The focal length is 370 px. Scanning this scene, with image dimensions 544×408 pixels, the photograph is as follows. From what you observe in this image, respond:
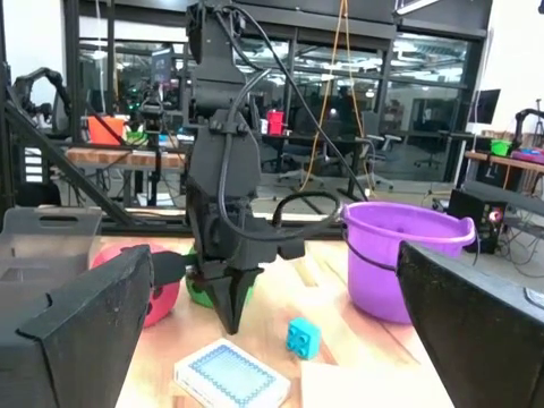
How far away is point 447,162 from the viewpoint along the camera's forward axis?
5382 mm

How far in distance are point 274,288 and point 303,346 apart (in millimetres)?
159

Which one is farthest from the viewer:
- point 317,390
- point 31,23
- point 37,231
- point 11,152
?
point 31,23

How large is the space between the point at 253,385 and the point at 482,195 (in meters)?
3.496

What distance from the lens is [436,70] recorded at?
16.538ft

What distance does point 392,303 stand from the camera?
1.576 ft

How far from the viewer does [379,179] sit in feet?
16.827

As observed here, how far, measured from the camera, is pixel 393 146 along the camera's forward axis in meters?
5.225

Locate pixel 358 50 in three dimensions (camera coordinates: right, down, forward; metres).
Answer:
(1.099, -1.967, 4.766)

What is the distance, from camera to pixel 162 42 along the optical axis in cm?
374.3

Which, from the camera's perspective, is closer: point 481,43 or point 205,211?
point 205,211

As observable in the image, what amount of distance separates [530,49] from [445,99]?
1.138 metres

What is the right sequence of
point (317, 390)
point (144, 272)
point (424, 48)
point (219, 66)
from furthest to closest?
point (424, 48) > point (219, 66) > point (317, 390) > point (144, 272)

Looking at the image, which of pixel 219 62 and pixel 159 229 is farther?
pixel 159 229

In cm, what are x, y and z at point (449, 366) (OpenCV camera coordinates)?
(4.0, 3.7, 8.7)

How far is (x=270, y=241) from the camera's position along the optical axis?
349 mm

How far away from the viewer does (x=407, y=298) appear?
4.07 inches

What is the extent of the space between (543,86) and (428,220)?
449.9 centimetres

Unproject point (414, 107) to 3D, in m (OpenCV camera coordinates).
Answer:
(1.925, -1.323, 5.135)

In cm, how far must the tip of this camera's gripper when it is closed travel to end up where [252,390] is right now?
26.8

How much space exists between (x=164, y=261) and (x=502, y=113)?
4.423m

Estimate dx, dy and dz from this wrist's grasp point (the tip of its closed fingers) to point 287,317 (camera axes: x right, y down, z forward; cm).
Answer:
(1.7, 13.2, 37.8)

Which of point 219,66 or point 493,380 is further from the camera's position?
point 219,66

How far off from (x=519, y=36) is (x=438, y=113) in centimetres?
125.4

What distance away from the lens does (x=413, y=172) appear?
536.8 centimetres

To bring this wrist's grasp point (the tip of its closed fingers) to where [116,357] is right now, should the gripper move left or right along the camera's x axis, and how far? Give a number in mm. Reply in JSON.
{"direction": "left", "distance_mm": 37}

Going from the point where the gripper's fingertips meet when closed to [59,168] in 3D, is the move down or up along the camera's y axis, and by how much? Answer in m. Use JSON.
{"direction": "up", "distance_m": 0.082}
